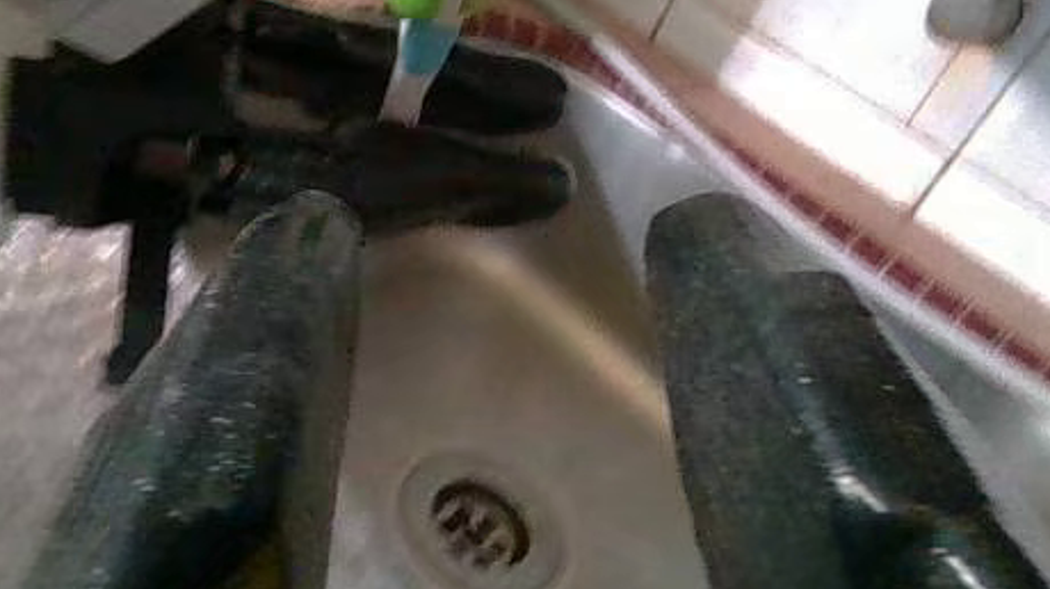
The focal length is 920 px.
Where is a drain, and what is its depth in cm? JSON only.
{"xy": [480, 530], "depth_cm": 42.8}
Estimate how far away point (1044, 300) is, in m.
0.449
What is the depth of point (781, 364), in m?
0.066
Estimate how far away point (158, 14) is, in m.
0.115
